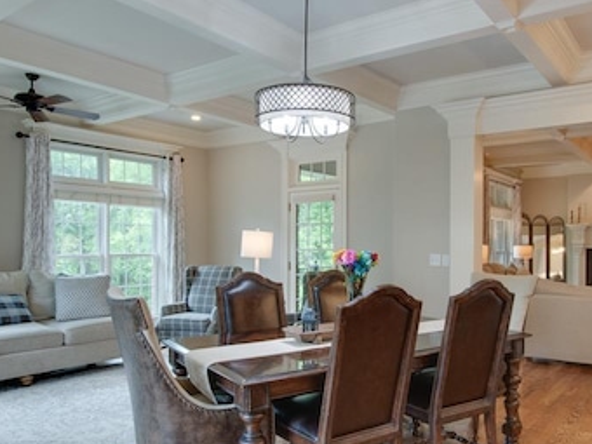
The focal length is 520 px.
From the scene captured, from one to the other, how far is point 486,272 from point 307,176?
255cm

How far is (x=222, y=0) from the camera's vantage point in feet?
11.5

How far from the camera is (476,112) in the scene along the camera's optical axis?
16.0 ft

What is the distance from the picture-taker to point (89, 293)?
222 inches

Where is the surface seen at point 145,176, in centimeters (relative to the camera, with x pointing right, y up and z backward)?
(-193, 58, -713)

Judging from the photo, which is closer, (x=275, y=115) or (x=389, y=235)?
(x=275, y=115)

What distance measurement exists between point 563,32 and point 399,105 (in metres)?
1.96

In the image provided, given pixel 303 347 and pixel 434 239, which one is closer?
pixel 303 347

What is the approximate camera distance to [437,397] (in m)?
2.49

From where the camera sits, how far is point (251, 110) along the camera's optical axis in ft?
20.1

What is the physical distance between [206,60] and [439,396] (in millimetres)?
3560

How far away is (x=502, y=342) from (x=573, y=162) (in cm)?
737

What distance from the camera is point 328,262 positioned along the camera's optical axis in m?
6.37

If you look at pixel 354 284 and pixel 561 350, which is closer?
pixel 354 284

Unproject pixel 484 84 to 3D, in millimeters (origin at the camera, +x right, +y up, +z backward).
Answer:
(1815, 1307, -4793)

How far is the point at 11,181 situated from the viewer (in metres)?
5.84

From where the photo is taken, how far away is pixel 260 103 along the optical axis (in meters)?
3.06

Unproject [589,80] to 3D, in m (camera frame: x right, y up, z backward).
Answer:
(2.52, 1.21, -4.20)

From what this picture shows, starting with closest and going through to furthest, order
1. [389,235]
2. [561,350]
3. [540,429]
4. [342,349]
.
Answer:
[342,349] → [540,429] → [561,350] → [389,235]

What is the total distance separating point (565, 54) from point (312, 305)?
279cm

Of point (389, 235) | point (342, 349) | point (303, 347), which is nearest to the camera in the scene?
point (342, 349)

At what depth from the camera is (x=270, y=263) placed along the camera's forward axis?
22.8 feet

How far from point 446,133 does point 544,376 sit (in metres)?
2.55
